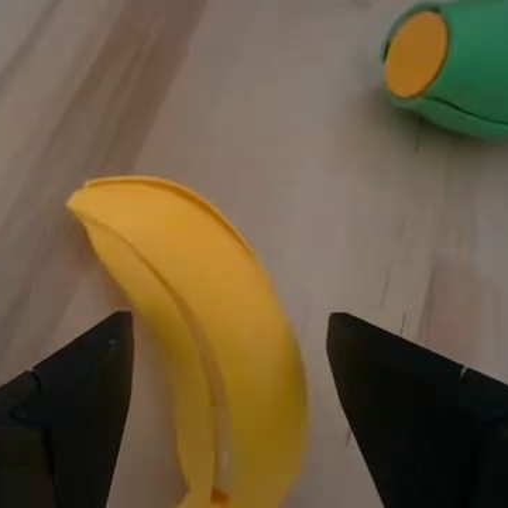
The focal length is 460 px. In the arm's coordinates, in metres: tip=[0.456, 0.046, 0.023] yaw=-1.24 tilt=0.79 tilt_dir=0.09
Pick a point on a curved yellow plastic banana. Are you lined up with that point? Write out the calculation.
Curved yellow plastic banana: at (202, 352)
Where the gripper would land, going straight down: (233, 338)
Offset right in the image ≈ -0.006 m
Offset up in the image ≈ -0.002 m
Image right, in the arm's axes = (cos(yaw), sin(yaw)) = (cos(-1.24), sin(-1.24)) = (0.325, -0.946)
Image up, in the arm's axes = (-sin(yaw), cos(yaw)) = (0.946, 0.325)
Move = offset right * image right + offset up * image up = -0.006 * (0.325, -0.946) + (-0.002) * (0.946, 0.325) = (-0.004, 0.005) m
Target = tip + move = (0.456, 0.046) + (-0.004, 0.005) = (0.452, 0.051) m
Length of the move = sqrt((-0.004)^2 + 0.005^2) = 0.006 m
Lined up (within 0.02 m)? 0.006 < 0.02, so yes
